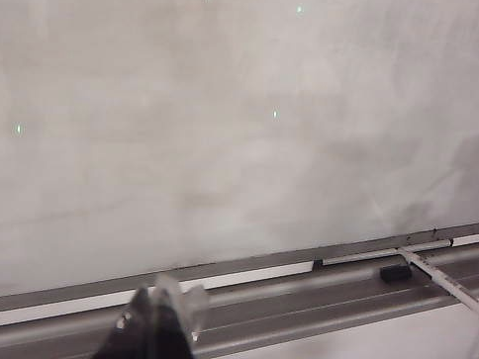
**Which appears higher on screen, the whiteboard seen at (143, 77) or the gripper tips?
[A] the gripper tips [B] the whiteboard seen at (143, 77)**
B

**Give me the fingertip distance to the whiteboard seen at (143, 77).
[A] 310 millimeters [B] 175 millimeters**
B

